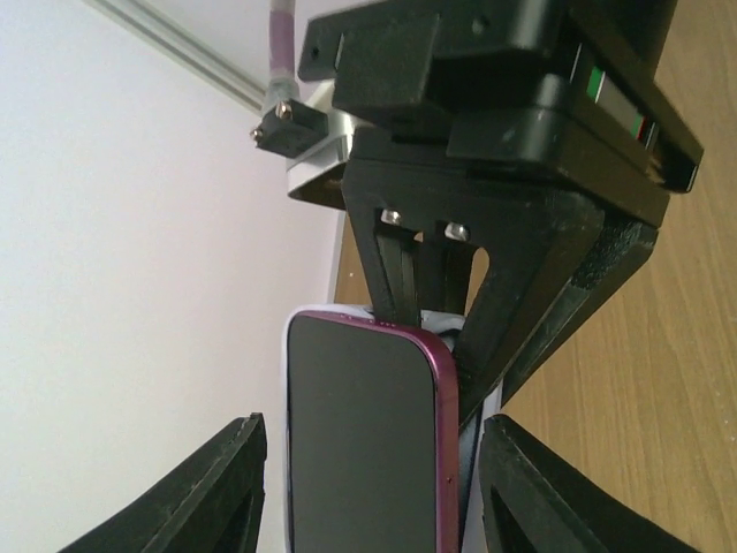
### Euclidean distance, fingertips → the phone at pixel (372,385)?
26 millimetres.

